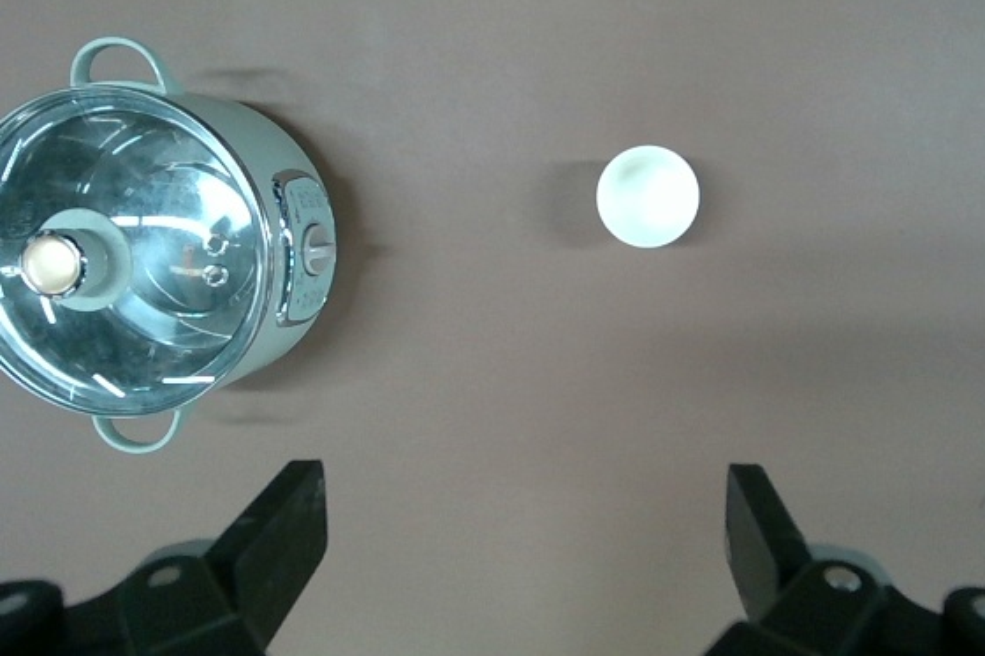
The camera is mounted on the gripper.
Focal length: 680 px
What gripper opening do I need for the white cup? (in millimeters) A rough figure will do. approximately 81 millimeters
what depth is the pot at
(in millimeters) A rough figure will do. approximately 552 millimeters
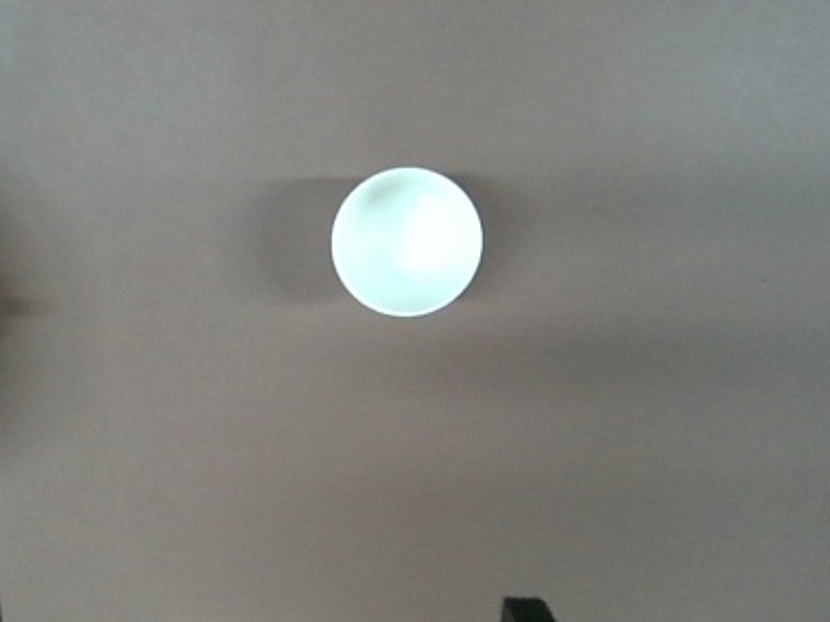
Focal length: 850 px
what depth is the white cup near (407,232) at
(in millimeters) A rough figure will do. approximately 480 millimeters
